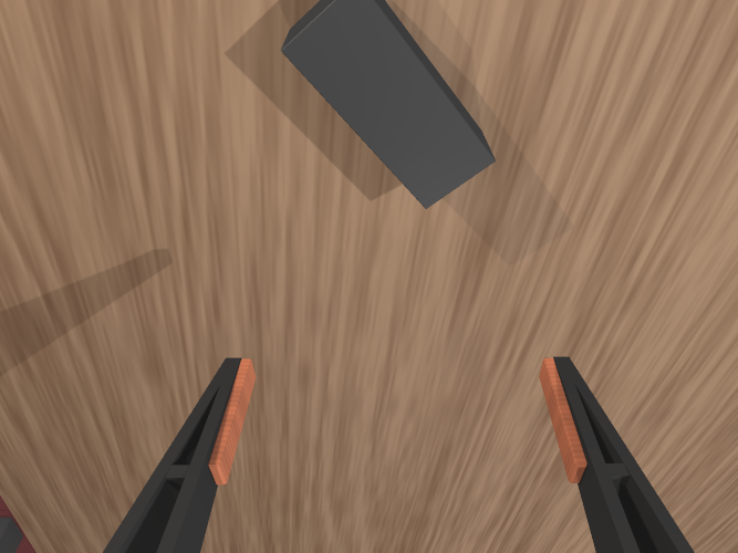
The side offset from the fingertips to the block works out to 3 millimeters left.
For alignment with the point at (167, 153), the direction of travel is left.
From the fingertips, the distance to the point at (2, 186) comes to 229 millimeters.
